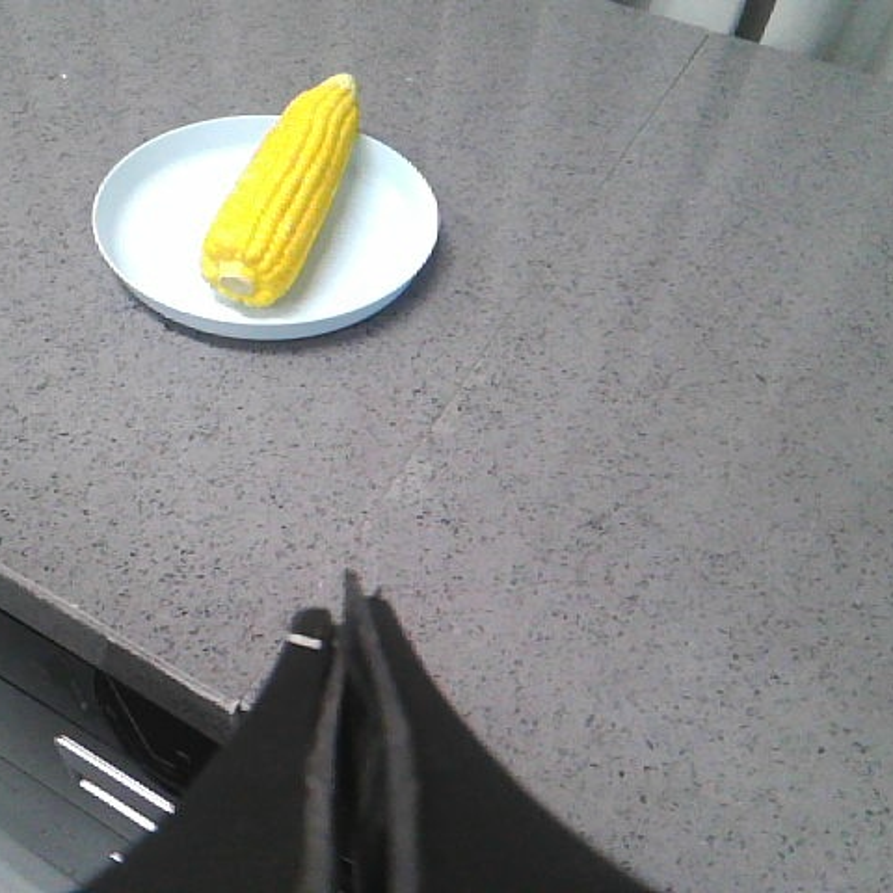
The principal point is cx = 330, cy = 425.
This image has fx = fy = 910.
Query: Along the camera axes (x right, y down, z forward), how far is the corn from the camera in each direction? Give signed values in inches.
Result: (-1.2, -3.6, 17.3)
